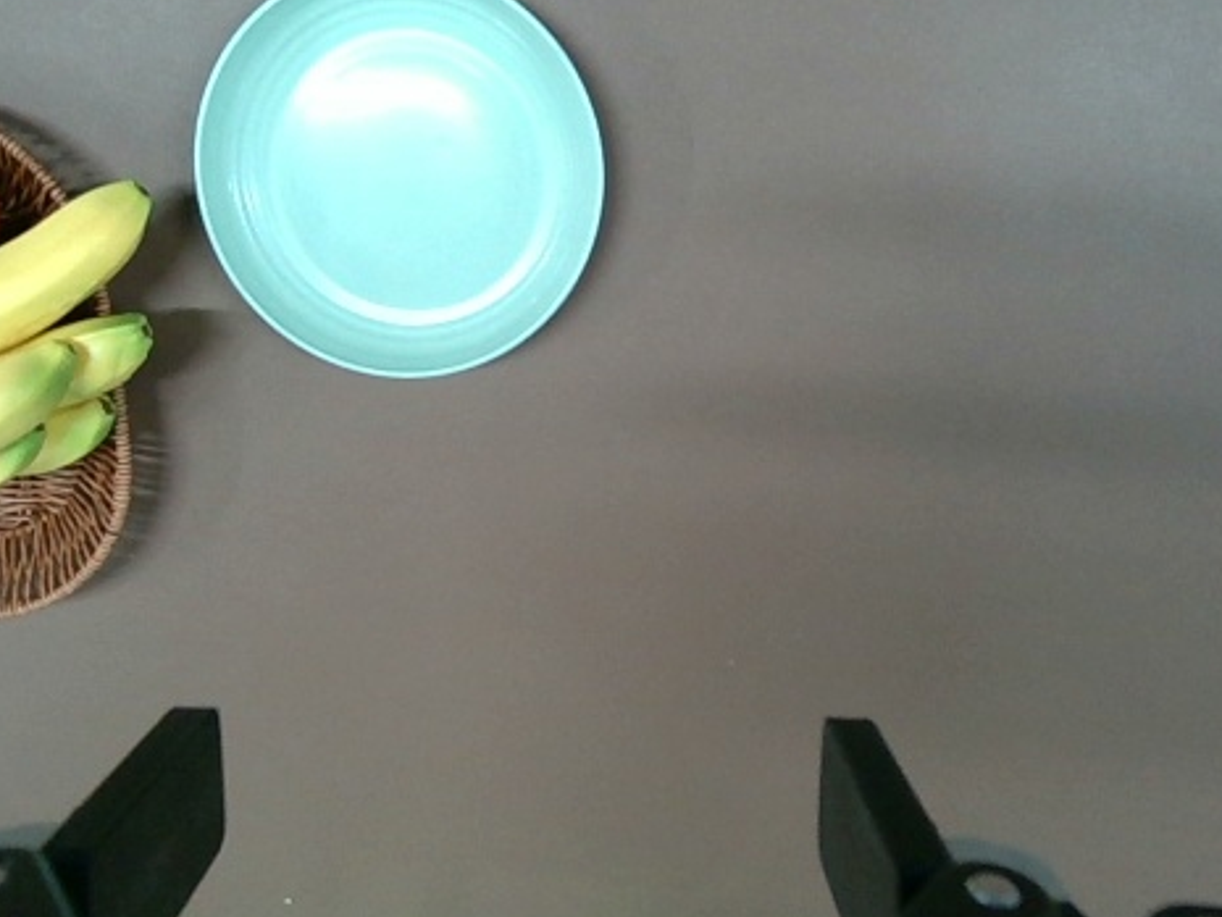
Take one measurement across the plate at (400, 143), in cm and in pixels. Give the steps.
Real size ≈ 19.7 cm
Opposite edges: (195, 168), (603, 168)
Size in the image = 603 - 195 = 408 px
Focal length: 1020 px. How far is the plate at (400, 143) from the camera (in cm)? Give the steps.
Distance = focal length * real size / size in the image = 1020 * 19.7 / 408 = 49.2 cm
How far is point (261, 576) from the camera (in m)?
0.580
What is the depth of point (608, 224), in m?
0.518
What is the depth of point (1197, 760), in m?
0.591
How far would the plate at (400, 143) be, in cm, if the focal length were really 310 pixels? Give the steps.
Distance = focal length * real size / size in the image = 310 * 19.7 / 408 = 15.0 cm
